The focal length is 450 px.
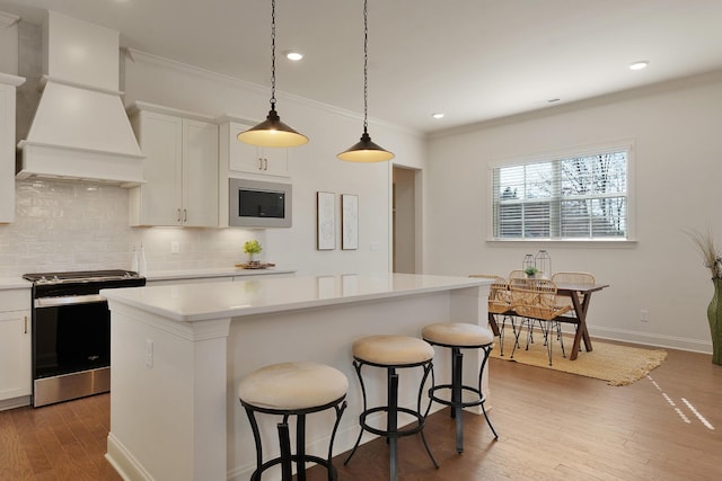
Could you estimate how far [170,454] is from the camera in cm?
190

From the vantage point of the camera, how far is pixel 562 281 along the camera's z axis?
5.32 meters

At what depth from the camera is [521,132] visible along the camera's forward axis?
6184 millimetres

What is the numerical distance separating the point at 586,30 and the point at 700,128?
2075 millimetres

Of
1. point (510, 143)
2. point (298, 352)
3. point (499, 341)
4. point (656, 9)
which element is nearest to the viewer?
point (298, 352)

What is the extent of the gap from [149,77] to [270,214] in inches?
67.8

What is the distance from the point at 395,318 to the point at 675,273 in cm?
386

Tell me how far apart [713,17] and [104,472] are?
521cm

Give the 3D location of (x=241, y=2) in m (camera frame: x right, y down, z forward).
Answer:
(-0.88, -1.75, 3.28)

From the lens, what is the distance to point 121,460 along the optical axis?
2322 millimetres

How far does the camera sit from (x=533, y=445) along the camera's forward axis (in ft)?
8.50

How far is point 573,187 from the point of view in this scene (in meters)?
5.68

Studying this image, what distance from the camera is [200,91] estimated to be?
4.55m

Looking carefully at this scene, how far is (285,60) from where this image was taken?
169 inches

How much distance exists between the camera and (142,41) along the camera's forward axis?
3.86 metres

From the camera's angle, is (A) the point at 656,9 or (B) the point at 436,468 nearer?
(B) the point at 436,468

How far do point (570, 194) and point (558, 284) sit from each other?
1490 mm

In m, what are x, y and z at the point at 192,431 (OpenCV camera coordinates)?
(-0.66, 0.75, 1.75)

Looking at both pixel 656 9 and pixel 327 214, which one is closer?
pixel 656 9

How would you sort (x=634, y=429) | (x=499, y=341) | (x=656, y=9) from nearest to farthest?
(x=634, y=429), (x=656, y=9), (x=499, y=341)

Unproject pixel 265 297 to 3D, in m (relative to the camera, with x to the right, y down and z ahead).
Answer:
(-0.46, 0.28, 2.14)

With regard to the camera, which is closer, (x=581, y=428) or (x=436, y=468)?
(x=436, y=468)

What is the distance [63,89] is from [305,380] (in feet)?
10.3
